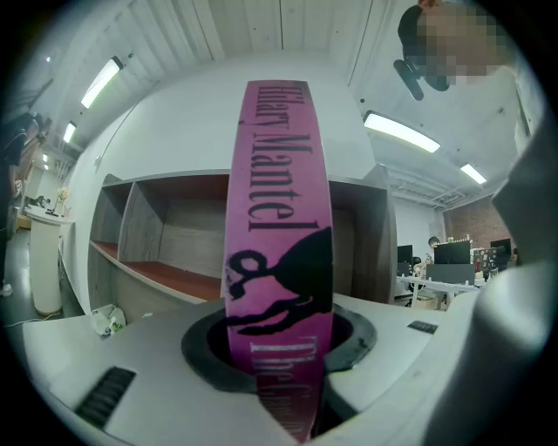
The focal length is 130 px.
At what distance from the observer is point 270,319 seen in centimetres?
5.9

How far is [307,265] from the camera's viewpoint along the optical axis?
6.5 centimetres

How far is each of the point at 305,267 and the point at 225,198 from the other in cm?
29.9

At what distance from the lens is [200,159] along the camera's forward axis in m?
0.38

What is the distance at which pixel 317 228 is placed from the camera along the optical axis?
2.70 inches

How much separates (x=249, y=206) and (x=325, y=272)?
54 millimetres

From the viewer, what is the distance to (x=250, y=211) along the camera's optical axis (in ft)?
0.23

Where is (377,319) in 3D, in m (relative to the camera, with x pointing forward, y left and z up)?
(0.049, -0.051, -0.050)

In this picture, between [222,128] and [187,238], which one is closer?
[187,238]

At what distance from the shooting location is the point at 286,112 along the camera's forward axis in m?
0.08

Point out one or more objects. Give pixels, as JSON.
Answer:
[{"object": "crumpled wrapper", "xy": [107, 320]}]

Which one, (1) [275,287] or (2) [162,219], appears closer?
(1) [275,287]

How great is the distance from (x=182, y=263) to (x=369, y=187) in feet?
1.54

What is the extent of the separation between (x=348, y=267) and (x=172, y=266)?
46.7 cm

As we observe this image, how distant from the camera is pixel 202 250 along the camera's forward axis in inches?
12.31

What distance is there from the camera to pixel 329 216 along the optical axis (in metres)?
0.07

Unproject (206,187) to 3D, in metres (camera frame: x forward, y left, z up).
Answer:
(0.262, 0.161, 0.076)

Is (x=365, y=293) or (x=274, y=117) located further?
(x=365, y=293)
